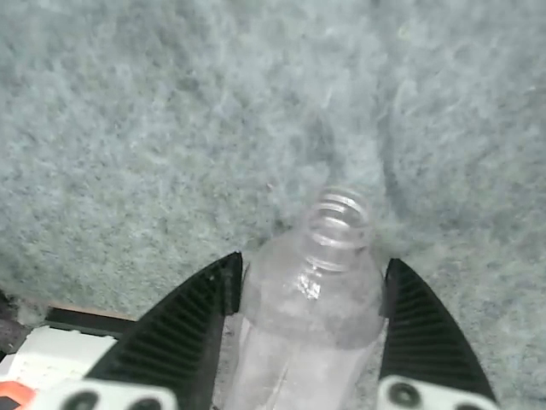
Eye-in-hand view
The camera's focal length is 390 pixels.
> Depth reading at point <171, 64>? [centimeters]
10.2 centimetres
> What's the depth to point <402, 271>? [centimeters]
12.3 centimetres
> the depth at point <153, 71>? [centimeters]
10.3 centimetres
